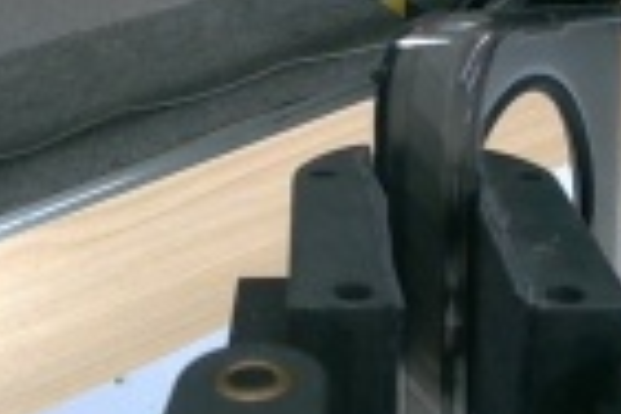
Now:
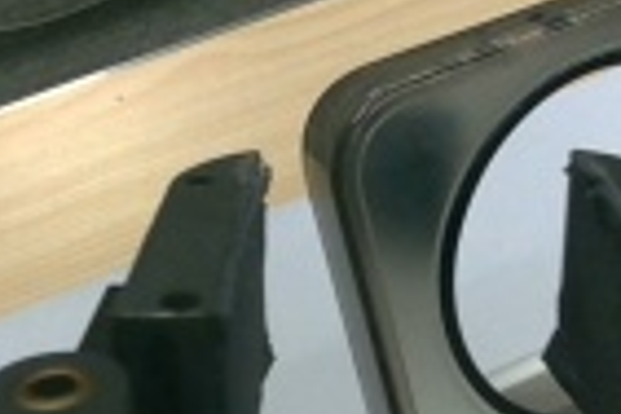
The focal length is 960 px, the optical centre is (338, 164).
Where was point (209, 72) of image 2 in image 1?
[24, 262]
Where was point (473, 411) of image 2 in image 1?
moved
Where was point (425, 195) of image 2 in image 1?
moved
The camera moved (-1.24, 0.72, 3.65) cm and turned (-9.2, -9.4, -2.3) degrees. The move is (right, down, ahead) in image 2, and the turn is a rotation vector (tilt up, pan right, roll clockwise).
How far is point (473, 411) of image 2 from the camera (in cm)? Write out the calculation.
In image 1: it moved, so can't triangulate
Depth by eye ≈ 11.0 cm
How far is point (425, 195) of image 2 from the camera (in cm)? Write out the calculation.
In image 1: it moved, so can't triangulate
Depth by eye ≈ 10.7 cm
